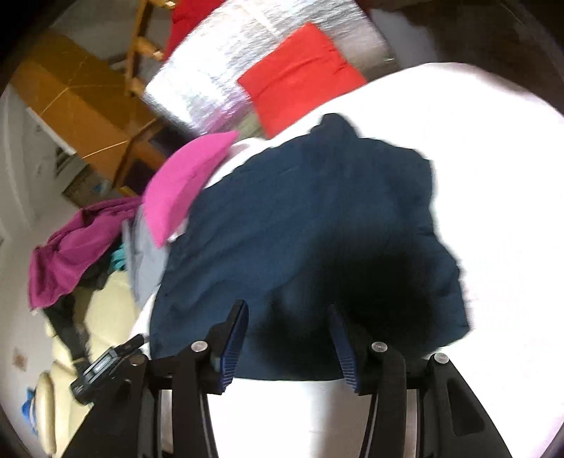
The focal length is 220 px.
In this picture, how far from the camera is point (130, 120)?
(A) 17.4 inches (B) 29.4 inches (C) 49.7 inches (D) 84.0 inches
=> B
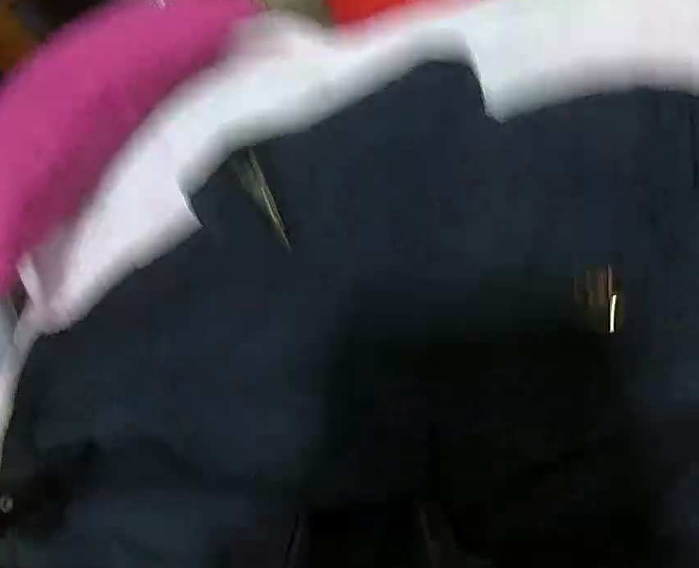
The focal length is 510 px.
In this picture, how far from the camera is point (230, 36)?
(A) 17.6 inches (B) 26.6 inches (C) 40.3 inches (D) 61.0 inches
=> A
